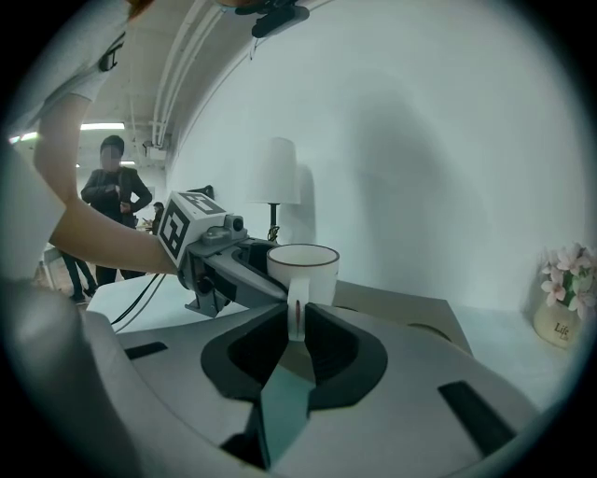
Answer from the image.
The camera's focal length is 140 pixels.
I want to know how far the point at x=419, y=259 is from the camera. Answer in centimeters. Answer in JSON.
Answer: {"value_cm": 25.7}
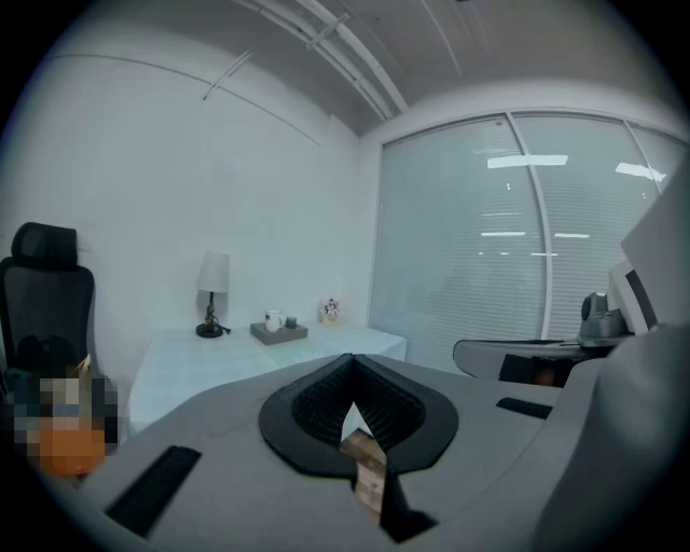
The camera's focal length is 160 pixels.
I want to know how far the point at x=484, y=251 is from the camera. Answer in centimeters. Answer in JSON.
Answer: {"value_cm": 75.1}
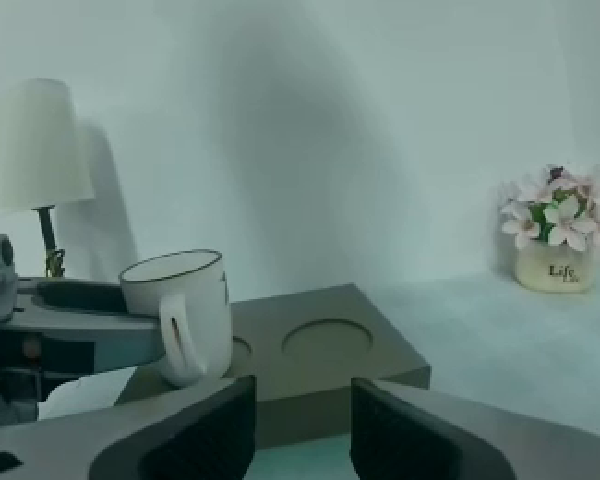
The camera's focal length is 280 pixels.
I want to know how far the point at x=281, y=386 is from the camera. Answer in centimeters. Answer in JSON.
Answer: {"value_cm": 18.4}
